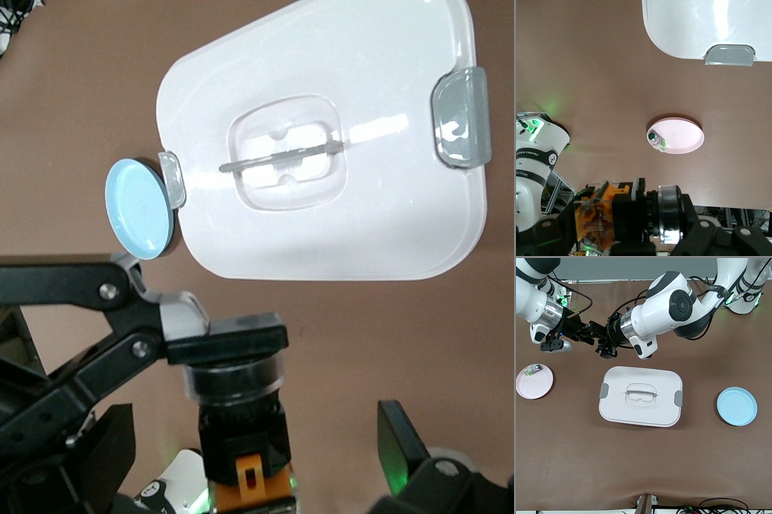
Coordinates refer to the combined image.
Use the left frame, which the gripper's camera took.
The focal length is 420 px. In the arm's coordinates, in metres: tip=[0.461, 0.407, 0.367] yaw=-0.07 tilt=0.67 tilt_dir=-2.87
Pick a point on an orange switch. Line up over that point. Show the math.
Orange switch: at (249, 486)
Spot straight below the gripper: (430, 260)
Error right in the image ≈ -0.039 m
Error up in the image ≈ -0.099 m
Image right, in the arm's axes = (cos(yaw), sin(yaw)) = (cos(-0.07), sin(-0.07)) = (0.998, -0.070)
Image up, in the arm's axes = (-sin(yaw), cos(yaw)) = (0.070, 0.998)
Move = error right × image right + error up × image up = -0.039 × (0.998, -0.070) + (-0.099) × (0.070, 0.998) = (-0.046, -0.096) m
Target = tip + move = (0.461, 0.407) + (-0.046, -0.096) = (0.415, 0.311) m
Length of the move = √((-0.046)² + (-0.096)²) = 0.106 m
Lined up before moving (within 0.02 m)? 0.106 ≥ 0.02, so no
